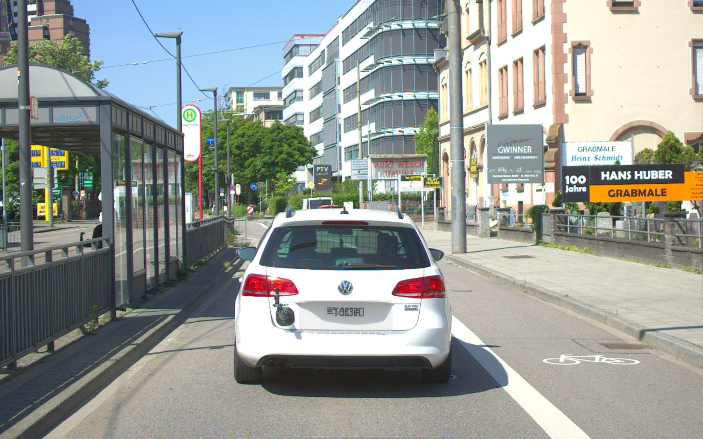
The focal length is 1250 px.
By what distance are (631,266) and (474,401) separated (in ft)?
52.1

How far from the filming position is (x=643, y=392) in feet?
33.0

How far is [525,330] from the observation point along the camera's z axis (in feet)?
48.7

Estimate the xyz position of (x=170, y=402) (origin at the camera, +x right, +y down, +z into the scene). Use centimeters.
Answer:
(-135, 141, 947)

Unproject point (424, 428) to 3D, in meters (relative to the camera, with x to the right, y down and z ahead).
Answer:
(0.52, 1.45, 8.57)

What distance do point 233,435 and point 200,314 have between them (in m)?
8.77

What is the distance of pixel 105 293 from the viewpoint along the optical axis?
13.9 metres

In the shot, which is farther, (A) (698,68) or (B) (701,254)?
(A) (698,68)

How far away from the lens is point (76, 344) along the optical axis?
1232 cm

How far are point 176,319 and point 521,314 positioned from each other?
15.8ft

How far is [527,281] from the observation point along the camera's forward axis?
74.0 feet

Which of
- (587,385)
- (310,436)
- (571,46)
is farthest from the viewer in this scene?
(571,46)

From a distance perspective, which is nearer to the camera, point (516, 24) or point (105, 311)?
point (105, 311)

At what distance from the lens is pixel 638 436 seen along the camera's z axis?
819 centimetres

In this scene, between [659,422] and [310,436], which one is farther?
[659,422]

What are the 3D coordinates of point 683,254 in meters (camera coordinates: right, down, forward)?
(6.17, 0.73, 23.16)

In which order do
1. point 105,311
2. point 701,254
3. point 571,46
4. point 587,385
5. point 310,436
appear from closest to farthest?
point 310,436 < point 587,385 < point 105,311 < point 701,254 < point 571,46

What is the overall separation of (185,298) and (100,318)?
4815 mm

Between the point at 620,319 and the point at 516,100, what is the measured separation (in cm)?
4176

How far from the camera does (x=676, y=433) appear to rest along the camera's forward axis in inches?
327

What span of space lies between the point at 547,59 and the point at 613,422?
42.7 m

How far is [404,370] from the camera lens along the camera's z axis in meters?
8.84

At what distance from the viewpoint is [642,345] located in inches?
536
